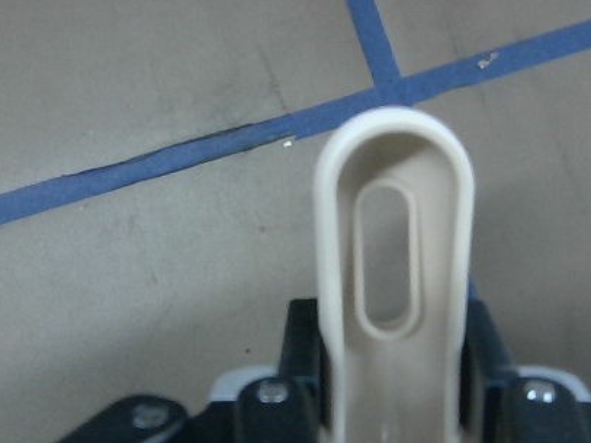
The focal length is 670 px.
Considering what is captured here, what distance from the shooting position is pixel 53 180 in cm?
23.3

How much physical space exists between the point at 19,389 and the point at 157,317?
1.97 inches

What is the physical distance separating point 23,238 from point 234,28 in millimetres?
101

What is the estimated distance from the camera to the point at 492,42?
225 mm

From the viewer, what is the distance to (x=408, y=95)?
22.5cm

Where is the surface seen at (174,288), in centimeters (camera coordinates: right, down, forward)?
(-4.0, 2.2, 22.7)

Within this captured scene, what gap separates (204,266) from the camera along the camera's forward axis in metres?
0.227

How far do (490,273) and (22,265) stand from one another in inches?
6.12

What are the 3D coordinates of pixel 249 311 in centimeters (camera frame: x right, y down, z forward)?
(-1.5, 3.0, 22.4)

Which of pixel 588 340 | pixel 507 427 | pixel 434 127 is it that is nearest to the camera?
pixel 507 427

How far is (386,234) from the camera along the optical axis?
0.214 m

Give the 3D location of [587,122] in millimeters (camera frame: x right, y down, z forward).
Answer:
(99, -33, 221)

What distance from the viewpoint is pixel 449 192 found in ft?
0.460

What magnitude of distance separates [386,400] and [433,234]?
42 millimetres

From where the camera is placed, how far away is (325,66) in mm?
229

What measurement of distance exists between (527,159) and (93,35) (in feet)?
0.512

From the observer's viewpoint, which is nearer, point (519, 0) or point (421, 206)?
point (421, 206)

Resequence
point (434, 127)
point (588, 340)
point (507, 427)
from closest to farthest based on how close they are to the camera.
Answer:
point (507, 427)
point (434, 127)
point (588, 340)

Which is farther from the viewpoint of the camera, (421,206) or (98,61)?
(98,61)

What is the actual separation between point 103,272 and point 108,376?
0.111ft

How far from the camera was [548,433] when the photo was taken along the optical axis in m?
0.095

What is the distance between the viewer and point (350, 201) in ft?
0.483

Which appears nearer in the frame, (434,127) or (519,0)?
(434,127)
